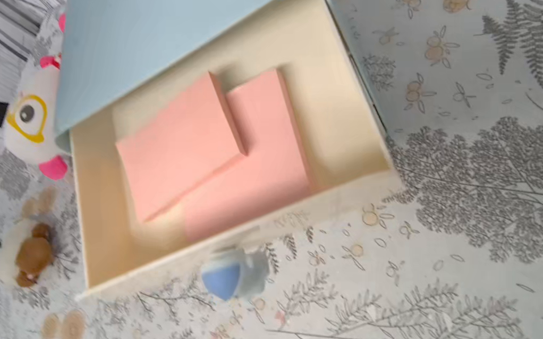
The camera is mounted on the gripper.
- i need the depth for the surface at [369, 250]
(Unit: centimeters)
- About 26.5cm from the camera.
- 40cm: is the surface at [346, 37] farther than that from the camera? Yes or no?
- No
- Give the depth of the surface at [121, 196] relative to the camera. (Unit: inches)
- Maybe 9.1in.
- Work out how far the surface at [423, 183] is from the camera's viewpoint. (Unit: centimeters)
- The surface at [423, 183] sits about 26.2cm away.
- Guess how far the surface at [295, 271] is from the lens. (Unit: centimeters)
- About 28.6cm.
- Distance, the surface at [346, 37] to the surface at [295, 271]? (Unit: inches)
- Somewhere around 6.9in.
